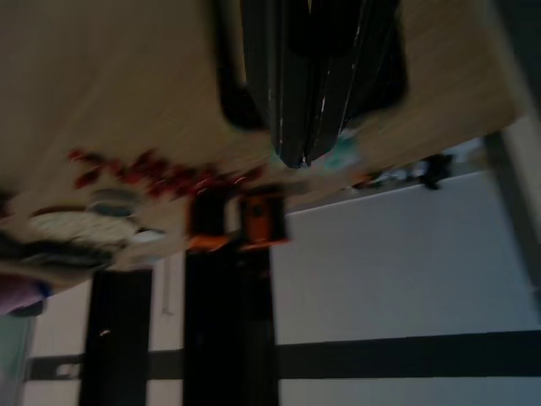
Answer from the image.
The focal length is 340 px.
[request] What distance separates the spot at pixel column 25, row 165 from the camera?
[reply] about 433 millimetres
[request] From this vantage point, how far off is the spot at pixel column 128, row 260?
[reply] about 954 millimetres
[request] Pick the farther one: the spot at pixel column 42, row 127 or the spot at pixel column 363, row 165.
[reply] the spot at pixel column 363, row 165
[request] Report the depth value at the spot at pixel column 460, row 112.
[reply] about 398 millimetres
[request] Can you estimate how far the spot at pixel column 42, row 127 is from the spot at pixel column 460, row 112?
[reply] about 472 millimetres
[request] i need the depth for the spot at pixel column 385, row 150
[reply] about 468 millimetres
